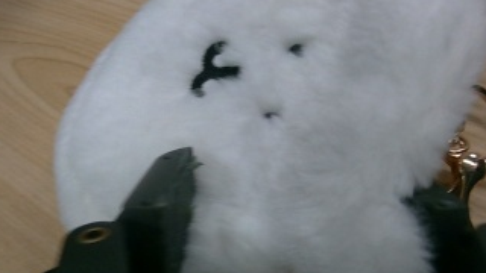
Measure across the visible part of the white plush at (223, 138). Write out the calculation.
Actual size ≈ 12.2 cm
Endpoints: (60, 132), (445, 147)
Apparent size = √((445 − 60)² + (147 − 132)²) = 385 px
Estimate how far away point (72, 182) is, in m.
0.100
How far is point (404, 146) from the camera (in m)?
0.087
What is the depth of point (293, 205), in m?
0.085
